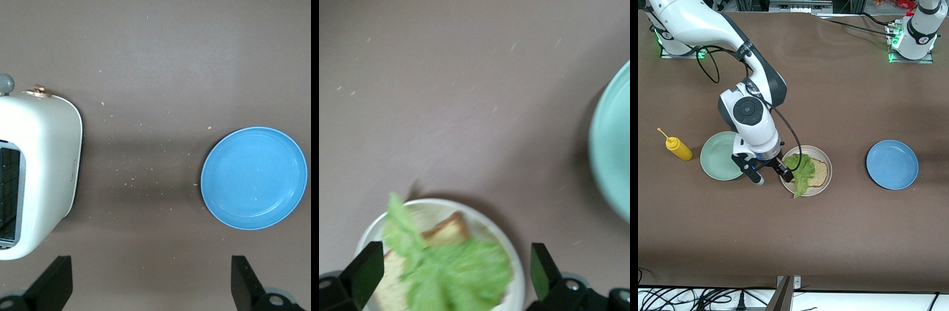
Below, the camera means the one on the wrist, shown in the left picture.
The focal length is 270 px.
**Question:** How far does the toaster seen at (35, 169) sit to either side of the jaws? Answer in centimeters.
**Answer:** 15.9 cm to the left

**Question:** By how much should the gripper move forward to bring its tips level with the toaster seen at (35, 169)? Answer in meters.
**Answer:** 0.177 m

